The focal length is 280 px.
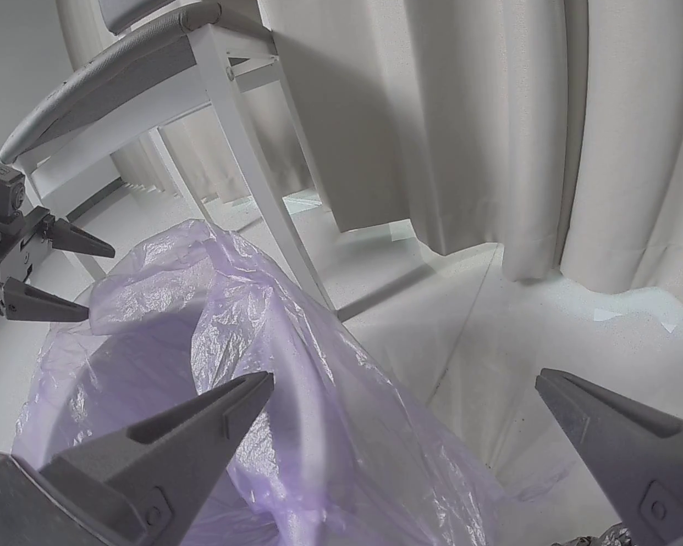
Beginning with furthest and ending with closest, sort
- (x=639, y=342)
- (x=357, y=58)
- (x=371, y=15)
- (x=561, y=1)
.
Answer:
(x=357, y=58) > (x=371, y=15) > (x=639, y=342) > (x=561, y=1)

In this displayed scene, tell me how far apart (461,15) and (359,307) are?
1.433ft

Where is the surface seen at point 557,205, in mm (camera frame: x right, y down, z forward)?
(245, -73, 257)

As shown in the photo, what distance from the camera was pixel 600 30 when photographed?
0.407 feet

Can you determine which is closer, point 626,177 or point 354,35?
point 626,177

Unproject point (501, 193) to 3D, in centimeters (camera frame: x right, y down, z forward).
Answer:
(22.7, -11.2, 35.1)

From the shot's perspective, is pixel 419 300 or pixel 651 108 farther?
pixel 419 300

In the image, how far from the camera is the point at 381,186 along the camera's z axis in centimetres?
51.9

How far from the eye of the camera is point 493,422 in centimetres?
27.8

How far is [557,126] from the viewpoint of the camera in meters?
0.196

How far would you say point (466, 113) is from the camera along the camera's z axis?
287mm

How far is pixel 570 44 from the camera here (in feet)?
0.492

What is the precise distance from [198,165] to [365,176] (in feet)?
2.609

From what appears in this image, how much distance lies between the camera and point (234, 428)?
78mm

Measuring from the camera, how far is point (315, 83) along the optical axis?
0.400m

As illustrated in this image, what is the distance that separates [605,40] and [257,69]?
0.590 m

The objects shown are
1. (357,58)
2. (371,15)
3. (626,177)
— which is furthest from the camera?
(357,58)

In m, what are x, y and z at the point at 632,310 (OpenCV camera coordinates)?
(0.403, 0.069, 0.272)

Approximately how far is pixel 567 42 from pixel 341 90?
336mm

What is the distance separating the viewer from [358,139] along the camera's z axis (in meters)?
0.458

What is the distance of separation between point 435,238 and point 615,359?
31.9cm

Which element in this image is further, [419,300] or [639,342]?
[419,300]

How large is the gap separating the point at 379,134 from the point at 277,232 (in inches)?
9.96
